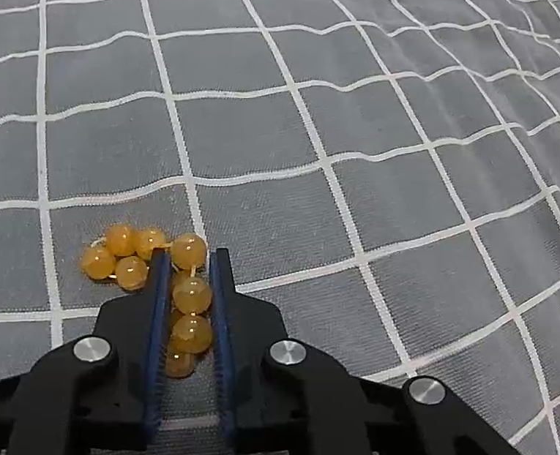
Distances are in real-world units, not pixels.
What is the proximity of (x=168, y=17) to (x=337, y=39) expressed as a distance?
79 millimetres

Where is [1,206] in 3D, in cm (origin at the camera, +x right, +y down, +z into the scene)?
(-8.6, -0.4, 12.2)

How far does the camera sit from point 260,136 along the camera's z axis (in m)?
0.16

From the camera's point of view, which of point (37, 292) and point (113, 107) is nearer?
point (37, 292)

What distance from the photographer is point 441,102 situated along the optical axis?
7.40 inches

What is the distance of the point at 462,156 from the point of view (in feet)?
0.57

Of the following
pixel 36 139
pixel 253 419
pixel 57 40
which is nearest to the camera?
pixel 253 419

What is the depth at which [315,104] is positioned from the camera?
0.17m

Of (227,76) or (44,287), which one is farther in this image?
(227,76)

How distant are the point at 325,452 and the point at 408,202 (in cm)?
11.5

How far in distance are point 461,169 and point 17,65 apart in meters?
0.18

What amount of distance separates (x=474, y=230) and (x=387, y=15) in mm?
129

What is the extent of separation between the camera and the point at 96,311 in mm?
117

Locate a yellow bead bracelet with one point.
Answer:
(135, 252)

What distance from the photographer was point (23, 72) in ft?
0.49

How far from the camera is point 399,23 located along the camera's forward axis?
216mm

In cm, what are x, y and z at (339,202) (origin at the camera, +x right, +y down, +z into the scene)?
(2.0, -0.8, 15.1)

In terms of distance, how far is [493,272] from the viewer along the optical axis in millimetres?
149
